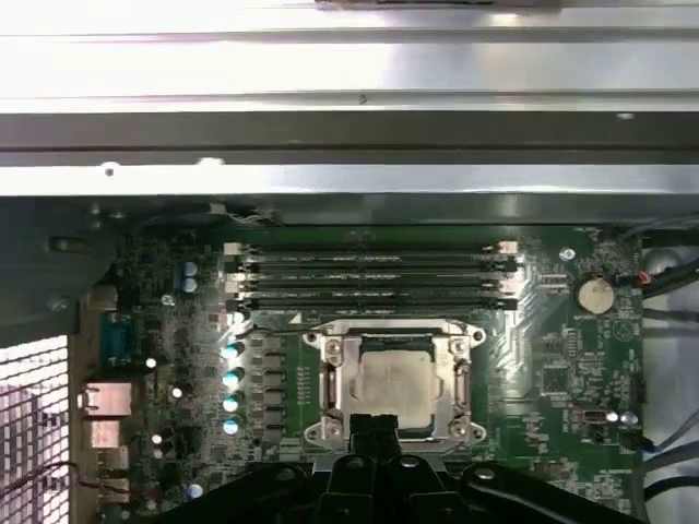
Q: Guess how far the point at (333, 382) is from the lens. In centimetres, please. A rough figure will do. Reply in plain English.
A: Somewhere near 24 centimeters.
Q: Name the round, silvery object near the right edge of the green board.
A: It is a coin cell battery.
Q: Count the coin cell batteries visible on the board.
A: There is one coin cell battery.
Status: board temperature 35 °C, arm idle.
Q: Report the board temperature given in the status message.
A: The board temperature is 35 °C.
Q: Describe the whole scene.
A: The view looks down into an open metal computer case holding a green circuit board. A processor sits in a metal socket frame below a row of long, dark memory slots. Black gripper parts reach in from the bottom, and dark cables run along the right side.
